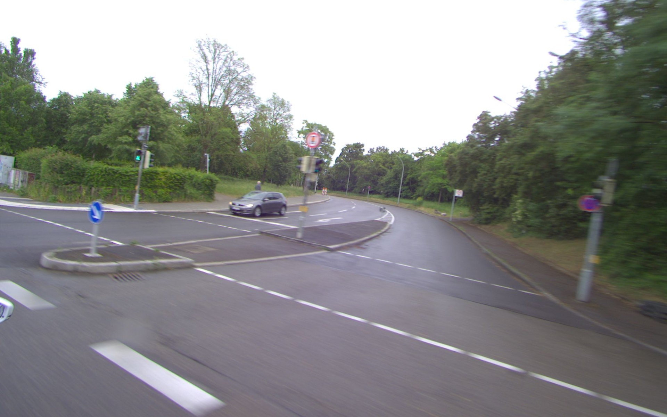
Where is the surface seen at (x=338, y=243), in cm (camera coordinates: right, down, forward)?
(12, 95, 1296)

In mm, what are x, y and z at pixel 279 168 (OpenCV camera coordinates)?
(-6201, -5259, 38102)

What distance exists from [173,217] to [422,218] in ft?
81.5

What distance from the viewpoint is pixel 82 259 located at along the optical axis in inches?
252

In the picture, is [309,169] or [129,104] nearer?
[129,104]

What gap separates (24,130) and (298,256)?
28967 mm

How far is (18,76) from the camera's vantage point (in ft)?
90.3

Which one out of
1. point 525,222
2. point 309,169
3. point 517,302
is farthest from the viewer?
point 309,169

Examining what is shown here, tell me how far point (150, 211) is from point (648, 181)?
65.4 ft

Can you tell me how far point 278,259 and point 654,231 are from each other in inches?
426

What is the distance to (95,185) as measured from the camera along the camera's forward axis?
61.3 feet

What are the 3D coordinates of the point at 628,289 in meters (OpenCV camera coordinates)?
(8.41, 1.97, 9.83)

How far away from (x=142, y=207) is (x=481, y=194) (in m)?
27.0

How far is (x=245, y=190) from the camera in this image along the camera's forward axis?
31509mm

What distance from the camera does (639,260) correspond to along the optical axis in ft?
33.5

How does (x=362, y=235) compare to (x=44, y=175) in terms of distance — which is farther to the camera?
(x=44, y=175)

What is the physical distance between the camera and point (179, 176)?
21293mm

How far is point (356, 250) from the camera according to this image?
511 inches

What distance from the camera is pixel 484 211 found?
29952 mm

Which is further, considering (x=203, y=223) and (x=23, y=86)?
(x=23, y=86)

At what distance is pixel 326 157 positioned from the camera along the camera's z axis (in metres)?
46.4

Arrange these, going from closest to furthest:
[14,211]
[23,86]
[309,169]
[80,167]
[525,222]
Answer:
[14,211] < [80,167] < [525,222] < [23,86] < [309,169]

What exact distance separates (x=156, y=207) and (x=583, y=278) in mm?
19861
